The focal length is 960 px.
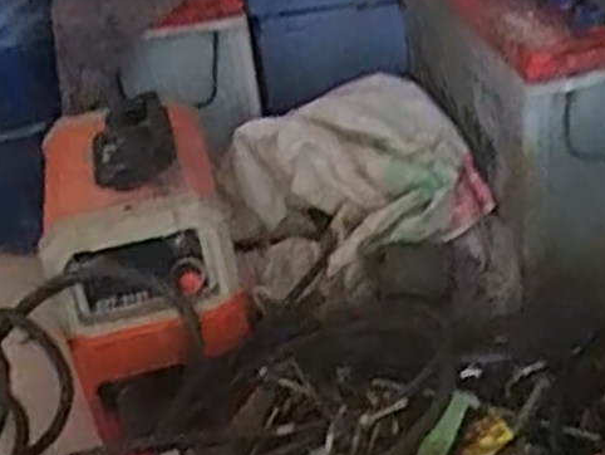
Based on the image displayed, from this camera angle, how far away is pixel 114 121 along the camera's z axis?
79.0 centimetres

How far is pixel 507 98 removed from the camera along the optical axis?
31.58 inches

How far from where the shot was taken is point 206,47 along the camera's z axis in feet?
2.844

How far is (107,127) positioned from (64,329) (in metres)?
0.166

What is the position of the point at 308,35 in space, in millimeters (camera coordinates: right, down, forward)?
(6, -179, 909)

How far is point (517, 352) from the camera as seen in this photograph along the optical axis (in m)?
0.695

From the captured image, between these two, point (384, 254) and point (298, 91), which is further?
point (298, 91)

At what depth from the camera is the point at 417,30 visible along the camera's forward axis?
3.100 feet

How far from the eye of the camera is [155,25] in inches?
32.09

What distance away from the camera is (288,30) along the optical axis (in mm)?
902

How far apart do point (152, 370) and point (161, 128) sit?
0.195 metres

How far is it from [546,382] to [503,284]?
0.510ft

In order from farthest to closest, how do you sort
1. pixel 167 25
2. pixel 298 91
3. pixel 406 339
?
pixel 298 91 > pixel 167 25 > pixel 406 339

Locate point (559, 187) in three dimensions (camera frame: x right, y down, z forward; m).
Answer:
(0.209, -0.032, 0.779)

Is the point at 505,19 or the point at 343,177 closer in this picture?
the point at 505,19

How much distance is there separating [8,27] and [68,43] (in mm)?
124

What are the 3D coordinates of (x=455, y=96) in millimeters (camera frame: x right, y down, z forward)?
(134, -115, 847)

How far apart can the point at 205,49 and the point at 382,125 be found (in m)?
0.170

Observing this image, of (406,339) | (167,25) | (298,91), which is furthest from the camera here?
(298,91)

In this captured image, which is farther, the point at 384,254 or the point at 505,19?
the point at 384,254

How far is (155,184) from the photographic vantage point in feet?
2.505

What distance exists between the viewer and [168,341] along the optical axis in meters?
0.775

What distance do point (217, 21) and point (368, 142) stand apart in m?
0.166
